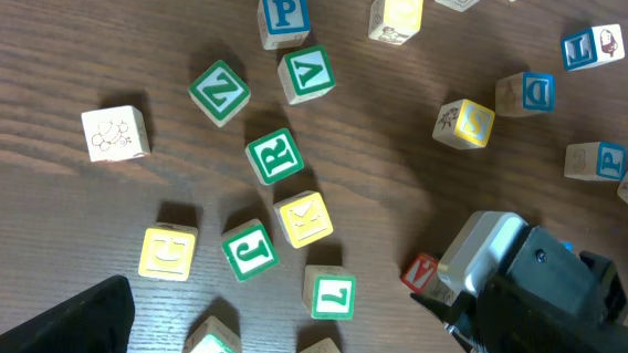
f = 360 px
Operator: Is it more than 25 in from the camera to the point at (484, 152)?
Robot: no
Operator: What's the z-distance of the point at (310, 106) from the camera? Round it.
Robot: 0.28 m
